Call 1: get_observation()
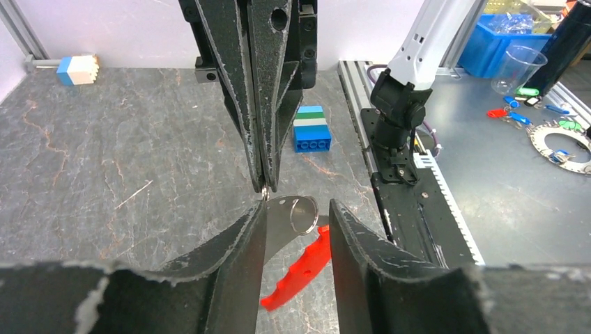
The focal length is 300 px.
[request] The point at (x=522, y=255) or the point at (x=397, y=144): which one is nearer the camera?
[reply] point at (x=522, y=255)
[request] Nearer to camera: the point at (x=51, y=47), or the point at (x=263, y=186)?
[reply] point at (x=263, y=186)
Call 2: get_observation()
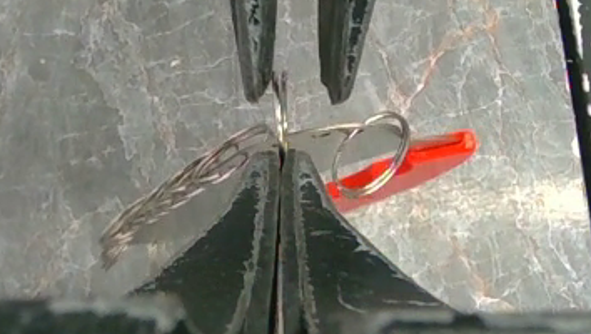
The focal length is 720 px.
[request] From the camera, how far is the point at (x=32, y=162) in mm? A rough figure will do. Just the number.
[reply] 384
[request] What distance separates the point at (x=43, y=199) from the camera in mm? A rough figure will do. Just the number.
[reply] 380
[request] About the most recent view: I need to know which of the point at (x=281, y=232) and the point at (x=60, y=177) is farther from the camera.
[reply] point at (x=60, y=177)
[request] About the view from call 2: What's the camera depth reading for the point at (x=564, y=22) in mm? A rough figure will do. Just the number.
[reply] 426
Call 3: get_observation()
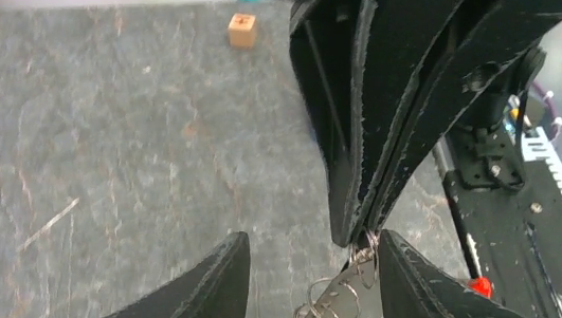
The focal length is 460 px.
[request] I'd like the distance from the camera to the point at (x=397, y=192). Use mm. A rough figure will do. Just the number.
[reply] 143
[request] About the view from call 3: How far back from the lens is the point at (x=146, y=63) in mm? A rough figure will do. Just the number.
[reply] 602
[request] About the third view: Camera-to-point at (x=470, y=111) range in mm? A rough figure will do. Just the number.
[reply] 472
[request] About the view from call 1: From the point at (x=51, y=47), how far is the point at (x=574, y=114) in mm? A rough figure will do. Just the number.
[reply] 1226
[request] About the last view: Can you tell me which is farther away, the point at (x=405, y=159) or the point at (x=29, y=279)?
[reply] point at (x=29, y=279)
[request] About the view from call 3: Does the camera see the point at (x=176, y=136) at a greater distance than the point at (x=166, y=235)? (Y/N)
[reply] Y
